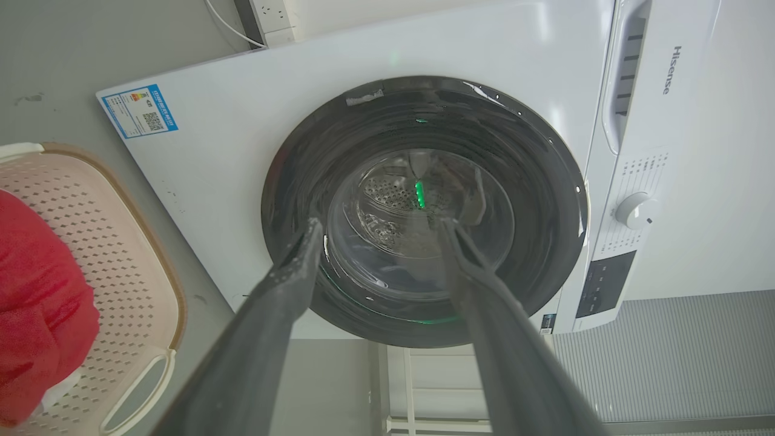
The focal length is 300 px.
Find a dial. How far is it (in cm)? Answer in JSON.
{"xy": [639, 208], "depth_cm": 45.4}
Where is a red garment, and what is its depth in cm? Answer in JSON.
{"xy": [57, 312], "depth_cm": 33.9}
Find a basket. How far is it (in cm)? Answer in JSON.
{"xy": [57, 177], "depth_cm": 33.5}
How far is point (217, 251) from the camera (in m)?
0.60
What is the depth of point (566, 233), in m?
0.43
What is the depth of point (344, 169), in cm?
43.8
